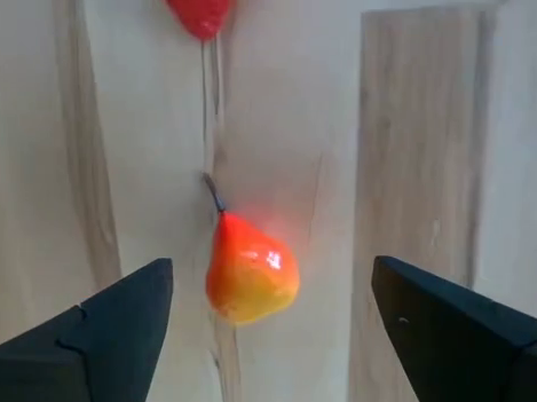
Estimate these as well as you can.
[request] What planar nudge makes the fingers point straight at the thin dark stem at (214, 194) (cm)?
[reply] 2.1cm to the left, 1.4cm up
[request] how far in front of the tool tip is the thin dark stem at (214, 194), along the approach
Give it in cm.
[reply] 2.7cm
